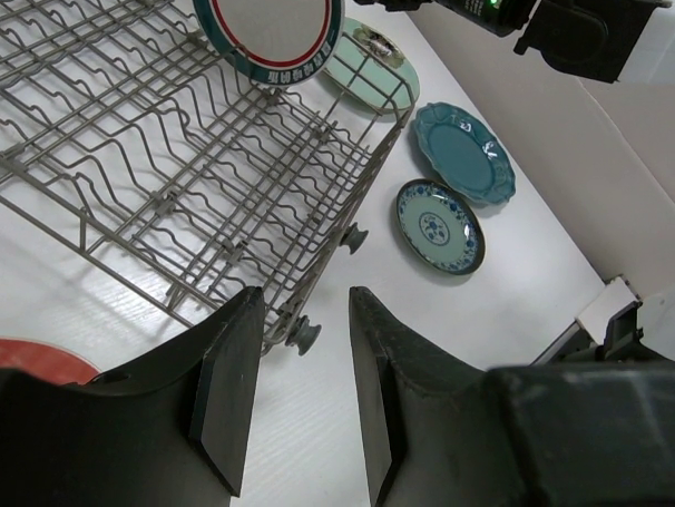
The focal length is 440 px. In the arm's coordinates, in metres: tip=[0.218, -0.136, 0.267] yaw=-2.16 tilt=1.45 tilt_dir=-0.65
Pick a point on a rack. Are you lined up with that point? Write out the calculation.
Rack: at (193, 178)
Going straight down, the gripper lands at: (173, 419)
Offset right in the picture ≈ -0.022 m, after correcting for the viewing angle (in raw pixels, the point is right of the landing spot)
Offset up in the picture ≈ 0.236 m
Picture right, in the arm's axes = (cos(yaw), sin(yaw)) = (cos(-2.16), sin(-2.16)) = (-0.556, -0.831)
Picture up, in the arm's axes = (-sin(yaw), cos(yaw)) = (0.831, -0.556)
Move = offset right · picture right + offset up · picture up = -0.022 · (-0.556, -0.831) + 0.236 · (0.831, -0.556) = (0.208, -0.113) m
Goal = tip + move = (0.218, -0.136) + (0.208, -0.113) = (0.426, -0.249) m
Distance to move = √(0.208² + (-0.113)²) = 0.237 m
Lined up (within 0.02 m)? 0.237 ≥ 0.02, so no
